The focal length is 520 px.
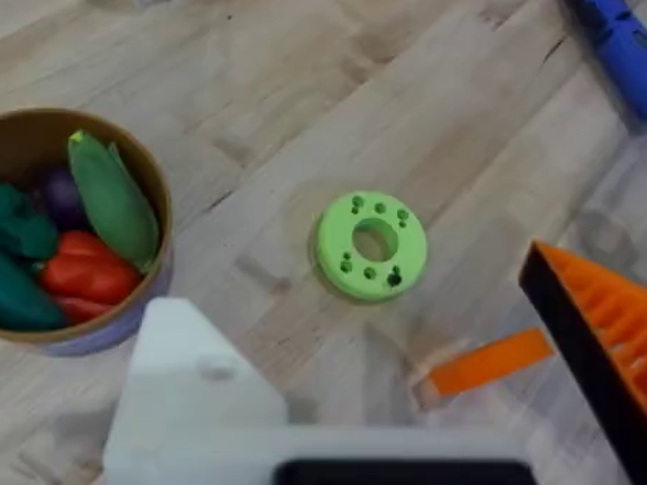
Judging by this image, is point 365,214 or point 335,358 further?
point 365,214

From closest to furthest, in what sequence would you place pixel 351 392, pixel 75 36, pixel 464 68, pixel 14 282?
pixel 14 282
pixel 351 392
pixel 75 36
pixel 464 68

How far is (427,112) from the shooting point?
0.508 metres

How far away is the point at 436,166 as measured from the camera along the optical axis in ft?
1.583

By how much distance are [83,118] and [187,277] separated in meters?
0.135

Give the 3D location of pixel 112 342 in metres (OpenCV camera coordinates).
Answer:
(-0.138, 0.066, 0.329)

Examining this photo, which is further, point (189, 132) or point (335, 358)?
point (189, 132)

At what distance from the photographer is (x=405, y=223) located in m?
0.424

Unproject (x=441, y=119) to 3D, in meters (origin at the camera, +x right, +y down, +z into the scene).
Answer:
(0.113, -0.118, 0.509)

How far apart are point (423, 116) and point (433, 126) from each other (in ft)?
0.045

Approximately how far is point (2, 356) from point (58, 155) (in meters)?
0.138

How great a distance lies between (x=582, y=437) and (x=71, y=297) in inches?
14.96

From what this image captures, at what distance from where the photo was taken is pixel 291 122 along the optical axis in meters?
0.464

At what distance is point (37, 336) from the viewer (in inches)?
9.80

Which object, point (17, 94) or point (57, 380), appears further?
point (17, 94)

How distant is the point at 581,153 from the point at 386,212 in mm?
239

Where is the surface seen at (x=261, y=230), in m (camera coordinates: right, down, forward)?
(-0.050, -0.010, 0.412)

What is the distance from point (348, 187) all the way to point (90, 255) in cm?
22.4

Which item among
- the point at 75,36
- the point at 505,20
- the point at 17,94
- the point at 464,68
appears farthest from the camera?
the point at 505,20

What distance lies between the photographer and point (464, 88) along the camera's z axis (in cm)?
53.3

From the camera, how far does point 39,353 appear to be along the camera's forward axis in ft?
1.069

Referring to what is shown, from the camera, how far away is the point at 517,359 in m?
0.336

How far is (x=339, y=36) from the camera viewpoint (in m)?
0.524
